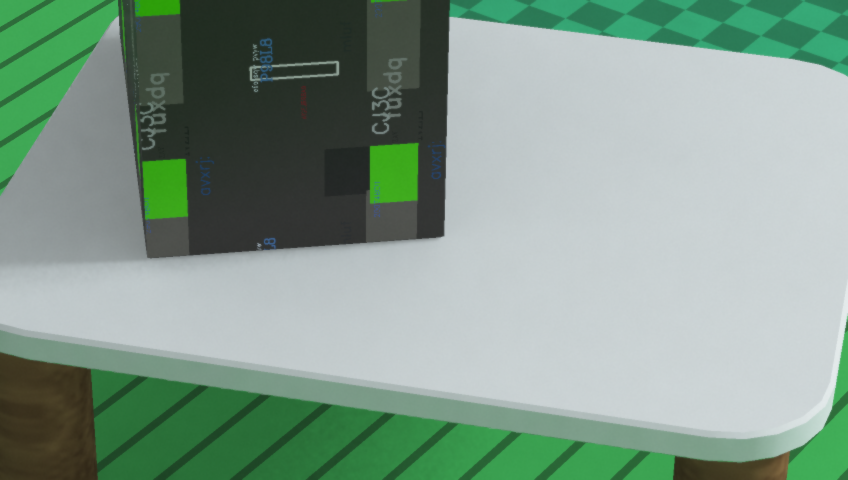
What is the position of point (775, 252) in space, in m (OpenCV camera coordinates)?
(0.080, 0.003, 0.639)

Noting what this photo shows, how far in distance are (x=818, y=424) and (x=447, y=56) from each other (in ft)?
0.372

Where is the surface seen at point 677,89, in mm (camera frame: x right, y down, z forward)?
(63, -38, 698)

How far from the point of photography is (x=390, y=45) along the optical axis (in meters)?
0.611

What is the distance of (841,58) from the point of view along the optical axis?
2.691 metres

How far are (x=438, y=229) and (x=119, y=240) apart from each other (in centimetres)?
7.3

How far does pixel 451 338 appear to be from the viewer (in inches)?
24.02

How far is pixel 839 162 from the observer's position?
67.2cm

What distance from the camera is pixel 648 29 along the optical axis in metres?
2.732

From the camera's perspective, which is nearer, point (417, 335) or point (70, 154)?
point (417, 335)

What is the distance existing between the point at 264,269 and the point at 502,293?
5.4 centimetres

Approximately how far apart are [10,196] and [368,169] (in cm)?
8.8

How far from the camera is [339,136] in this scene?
2.040ft

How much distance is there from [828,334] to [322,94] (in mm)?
123

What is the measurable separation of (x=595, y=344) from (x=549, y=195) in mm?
59

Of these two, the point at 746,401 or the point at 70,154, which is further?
the point at 70,154

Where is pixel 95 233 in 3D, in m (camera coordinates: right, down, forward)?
(-0.075, -0.001, 0.641)

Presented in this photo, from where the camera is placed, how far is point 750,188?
2.170 ft

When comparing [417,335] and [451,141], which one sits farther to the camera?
[451,141]

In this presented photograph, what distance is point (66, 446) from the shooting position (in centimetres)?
63.5

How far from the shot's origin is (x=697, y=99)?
0.695 metres
